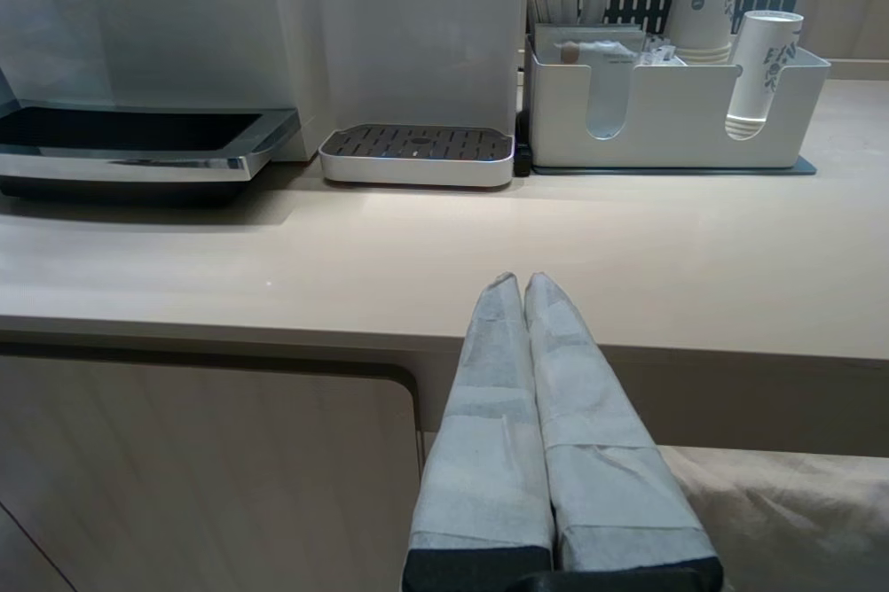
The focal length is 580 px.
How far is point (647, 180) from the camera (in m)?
0.569
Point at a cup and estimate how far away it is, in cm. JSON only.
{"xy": [766, 45], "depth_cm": 52.5}
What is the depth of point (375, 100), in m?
0.587
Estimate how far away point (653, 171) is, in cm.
58.1
